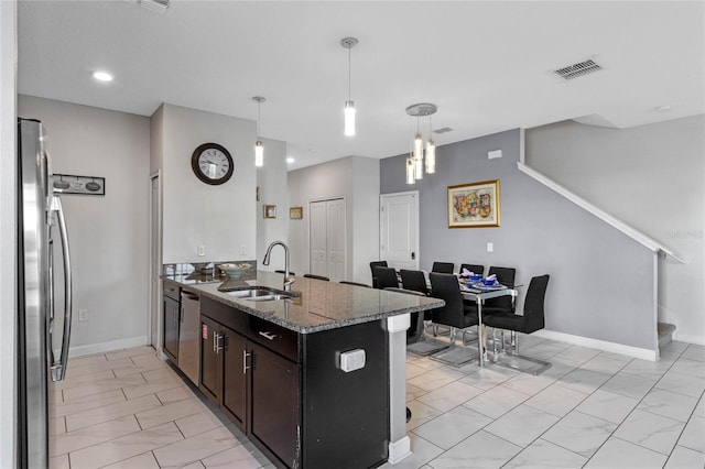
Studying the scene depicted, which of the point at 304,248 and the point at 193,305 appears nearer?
the point at 193,305

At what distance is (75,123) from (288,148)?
9.41ft

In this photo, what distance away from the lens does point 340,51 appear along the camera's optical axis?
285cm

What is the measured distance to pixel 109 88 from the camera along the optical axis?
3584 millimetres

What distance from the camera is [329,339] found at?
1869 mm

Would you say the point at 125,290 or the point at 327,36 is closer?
the point at 327,36

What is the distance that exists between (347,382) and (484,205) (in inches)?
163

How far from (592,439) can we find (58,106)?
5468 millimetres

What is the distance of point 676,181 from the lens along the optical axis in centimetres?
464

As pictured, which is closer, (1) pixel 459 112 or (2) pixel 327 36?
(2) pixel 327 36

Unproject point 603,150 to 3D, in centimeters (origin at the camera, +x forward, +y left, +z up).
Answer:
(525, -347, 117)

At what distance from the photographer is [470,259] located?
5.58 metres

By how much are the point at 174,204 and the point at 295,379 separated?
9.58 feet

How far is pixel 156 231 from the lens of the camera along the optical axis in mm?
4184

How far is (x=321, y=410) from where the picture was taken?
183 centimetres

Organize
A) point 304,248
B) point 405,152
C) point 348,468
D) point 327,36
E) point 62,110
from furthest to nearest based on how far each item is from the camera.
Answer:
point 304,248, point 405,152, point 62,110, point 327,36, point 348,468

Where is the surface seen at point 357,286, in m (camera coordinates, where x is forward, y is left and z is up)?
(3.09, -0.04, -0.43)

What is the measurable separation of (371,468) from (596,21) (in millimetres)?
3084

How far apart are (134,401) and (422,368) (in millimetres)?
2498

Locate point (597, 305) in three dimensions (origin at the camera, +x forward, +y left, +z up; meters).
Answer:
(4.41, -2.84, -0.82)

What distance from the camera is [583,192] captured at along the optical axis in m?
5.45

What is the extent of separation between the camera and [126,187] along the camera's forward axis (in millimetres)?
4328

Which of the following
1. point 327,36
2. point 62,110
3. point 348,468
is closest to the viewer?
point 348,468
